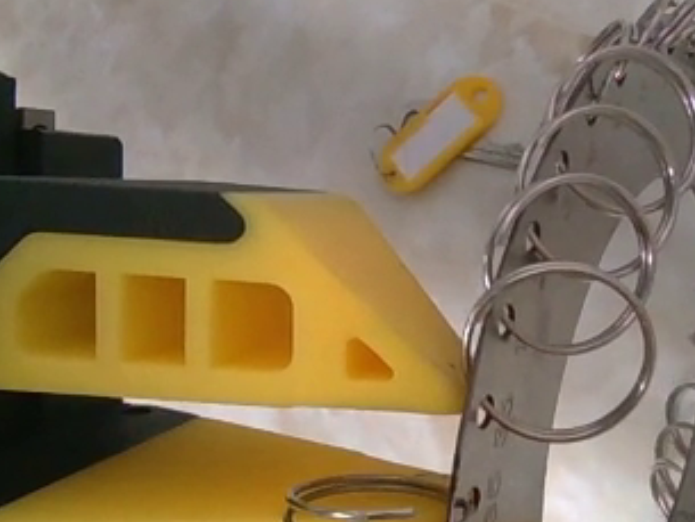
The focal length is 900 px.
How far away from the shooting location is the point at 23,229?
10.7 centimetres

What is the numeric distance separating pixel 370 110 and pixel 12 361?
0.228 metres

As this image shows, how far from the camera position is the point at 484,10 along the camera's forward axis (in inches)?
11.89

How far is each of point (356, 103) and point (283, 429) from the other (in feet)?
0.390

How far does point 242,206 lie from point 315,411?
8.19 inches

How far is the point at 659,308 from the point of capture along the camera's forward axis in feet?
0.811

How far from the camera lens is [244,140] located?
35.4cm

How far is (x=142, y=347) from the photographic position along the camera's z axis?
0.109 meters

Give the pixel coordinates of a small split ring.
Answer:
[352, 504]

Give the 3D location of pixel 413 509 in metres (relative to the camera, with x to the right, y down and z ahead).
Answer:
(0.008, 0.031, 0.113)

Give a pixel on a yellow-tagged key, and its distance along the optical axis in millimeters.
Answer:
[438,128], 297 millimeters

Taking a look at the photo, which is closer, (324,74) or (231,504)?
(231,504)

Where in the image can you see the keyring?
(472,359)

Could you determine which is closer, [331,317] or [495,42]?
[331,317]

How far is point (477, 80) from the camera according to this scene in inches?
11.61

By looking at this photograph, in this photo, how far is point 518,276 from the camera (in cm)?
10.9

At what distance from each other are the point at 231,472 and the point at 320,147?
212 mm

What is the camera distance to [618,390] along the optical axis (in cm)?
24.8

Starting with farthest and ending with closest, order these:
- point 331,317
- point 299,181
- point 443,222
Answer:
point 299,181, point 443,222, point 331,317

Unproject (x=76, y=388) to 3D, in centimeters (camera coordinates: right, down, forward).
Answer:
(-3.3, 1.5, 10.9)
